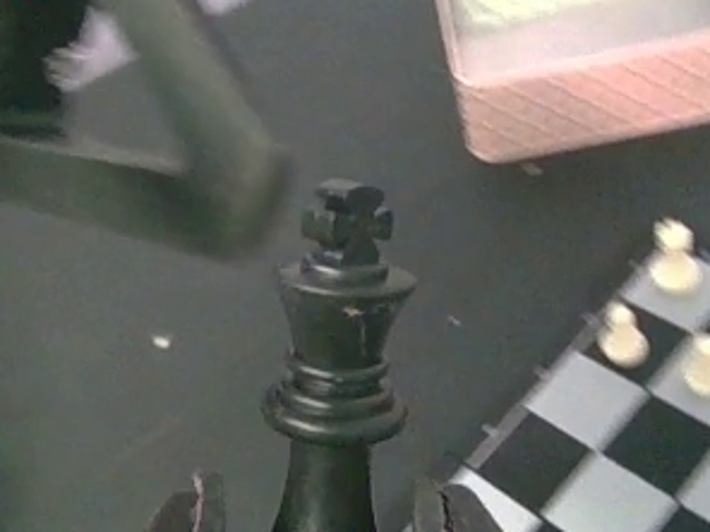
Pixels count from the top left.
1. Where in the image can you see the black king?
337,358
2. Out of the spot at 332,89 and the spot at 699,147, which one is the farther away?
The spot at 332,89
